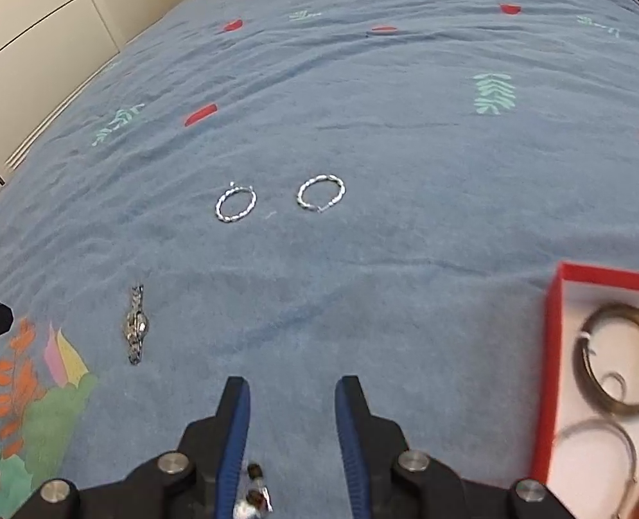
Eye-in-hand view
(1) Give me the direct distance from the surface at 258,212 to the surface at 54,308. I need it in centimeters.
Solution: 22.9 cm
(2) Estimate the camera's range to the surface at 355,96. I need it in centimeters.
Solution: 41.4 cm
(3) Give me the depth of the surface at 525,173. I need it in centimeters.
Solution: 29.7 cm
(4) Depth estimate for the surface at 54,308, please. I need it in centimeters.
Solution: 32.7 cm
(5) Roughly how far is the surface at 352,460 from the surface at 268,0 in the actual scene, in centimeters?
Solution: 96.1 cm
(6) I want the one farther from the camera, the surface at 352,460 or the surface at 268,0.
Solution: the surface at 268,0
